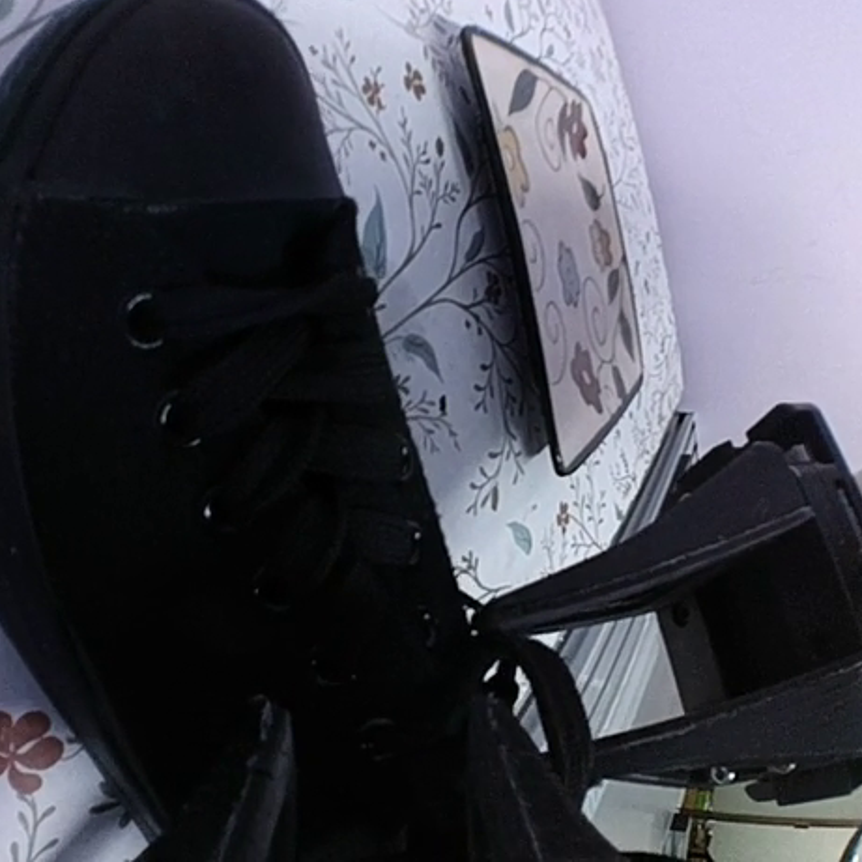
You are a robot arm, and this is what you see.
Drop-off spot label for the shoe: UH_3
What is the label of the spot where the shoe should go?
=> UH_3
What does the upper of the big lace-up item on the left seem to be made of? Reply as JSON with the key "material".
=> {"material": "fabric, probably canvas"}
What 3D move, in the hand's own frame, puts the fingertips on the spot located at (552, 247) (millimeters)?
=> 89 to the right; 24 up; 261 forward
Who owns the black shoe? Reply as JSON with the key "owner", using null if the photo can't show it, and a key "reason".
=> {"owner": null, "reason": "The photo can't show who the shoe belongs to."}
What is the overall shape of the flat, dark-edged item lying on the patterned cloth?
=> Rectangular with rounded corners
